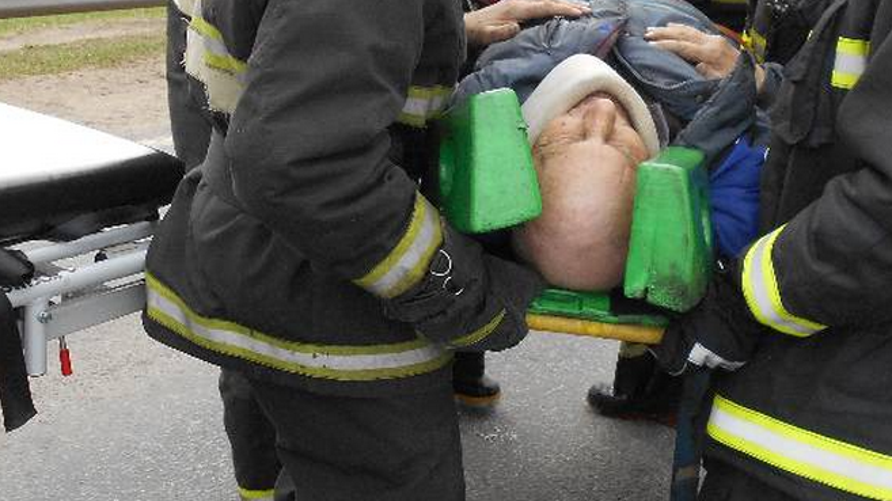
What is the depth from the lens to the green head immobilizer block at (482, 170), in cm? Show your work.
Opposite edges: (489, 91), (489, 234)
True size parallel to the image plane ≈ 24.6 cm
Size in pixels = 234 - 91 = 143 px
Focal length ≈ 1240 px
Depth = focal length · true size / size in pixels = 1240 · 24.6 / 143 = 213.3 cm
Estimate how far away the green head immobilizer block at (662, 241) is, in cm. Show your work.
Opposite edges: (684, 148), (662, 311)
True size parallel to the image plane ≈ 28.4 cm
Size in pixels = √((684 - 662)² + (311 - 148)²) = 164 px
Depth = focal length · true size / size in pixels = 1240 · 28.4 / 164 = 214.7 cm
